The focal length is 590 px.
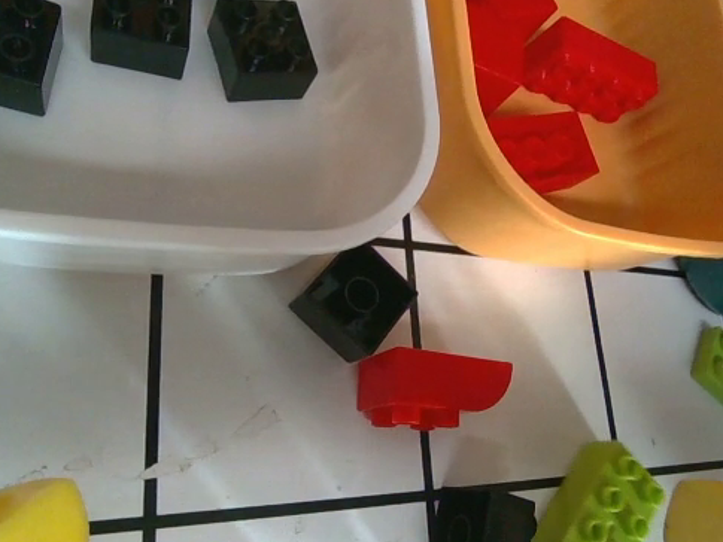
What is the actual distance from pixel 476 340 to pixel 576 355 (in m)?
0.056

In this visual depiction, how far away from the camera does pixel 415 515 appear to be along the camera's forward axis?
21.3cm

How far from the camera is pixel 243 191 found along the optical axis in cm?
22.0

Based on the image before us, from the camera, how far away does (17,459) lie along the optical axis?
168 mm

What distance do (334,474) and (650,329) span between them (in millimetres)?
184

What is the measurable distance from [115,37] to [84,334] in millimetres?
99

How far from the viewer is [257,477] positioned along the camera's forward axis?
194 mm

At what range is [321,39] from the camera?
0.824 feet

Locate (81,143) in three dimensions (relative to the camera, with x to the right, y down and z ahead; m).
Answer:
(-0.095, -0.043, 0.200)

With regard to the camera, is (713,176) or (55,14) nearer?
(55,14)

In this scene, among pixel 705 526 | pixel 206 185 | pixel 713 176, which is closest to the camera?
pixel 705 526

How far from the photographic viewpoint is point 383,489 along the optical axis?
211mm

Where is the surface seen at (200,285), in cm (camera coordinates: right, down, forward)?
(-5.6, 0.5, 20.6)

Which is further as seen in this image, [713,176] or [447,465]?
[713,176]

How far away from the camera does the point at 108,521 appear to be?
172mm

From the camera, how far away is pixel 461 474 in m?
0.226

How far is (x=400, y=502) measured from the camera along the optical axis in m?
0.212

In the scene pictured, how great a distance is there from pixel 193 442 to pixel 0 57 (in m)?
0.132

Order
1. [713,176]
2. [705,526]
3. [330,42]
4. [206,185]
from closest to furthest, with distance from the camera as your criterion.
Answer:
1. [705,526]
2. [206,185]
3. [330,42]
4. [713,176]

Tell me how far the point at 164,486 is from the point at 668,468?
8.95 inches

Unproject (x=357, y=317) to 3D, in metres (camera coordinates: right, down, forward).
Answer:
(-0.001, 0.016, 0.203)

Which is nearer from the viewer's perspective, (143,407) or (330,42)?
(143,407)

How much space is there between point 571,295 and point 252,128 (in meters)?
0.164
